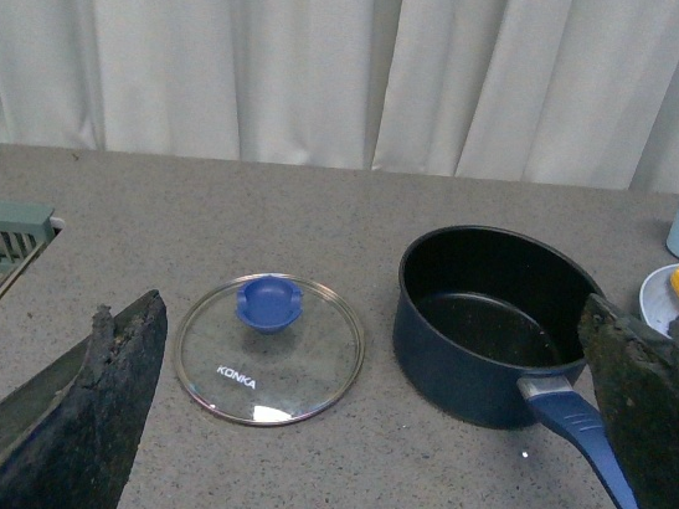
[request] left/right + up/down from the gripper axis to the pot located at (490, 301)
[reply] Right 16.0 centimetres, down 25.5 centimetres
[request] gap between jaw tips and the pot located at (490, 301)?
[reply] Around 43.5 centimetres
